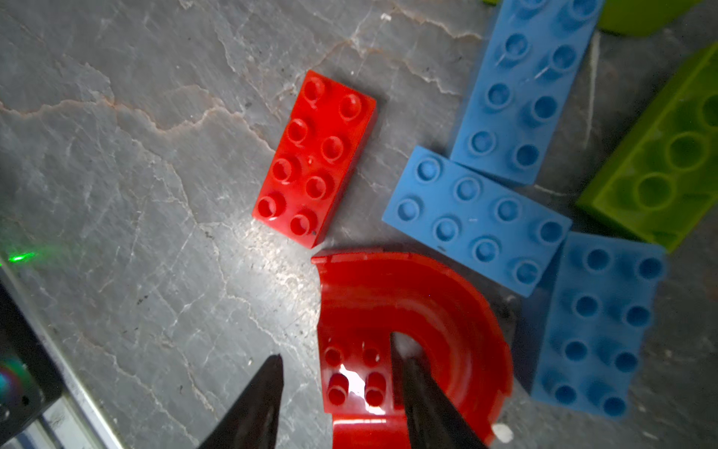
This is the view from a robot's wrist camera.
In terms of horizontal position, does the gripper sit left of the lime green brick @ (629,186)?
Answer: yes
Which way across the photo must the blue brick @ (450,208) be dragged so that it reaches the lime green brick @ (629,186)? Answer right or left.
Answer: right
